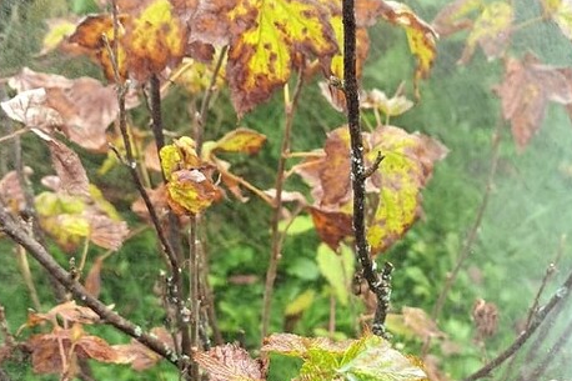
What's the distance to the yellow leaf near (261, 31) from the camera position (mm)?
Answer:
Depth: 460 millimetres.
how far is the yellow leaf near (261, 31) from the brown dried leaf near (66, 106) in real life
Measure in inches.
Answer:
Roughly 4.9 inches.
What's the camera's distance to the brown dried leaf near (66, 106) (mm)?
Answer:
Close to 525 millimetres.
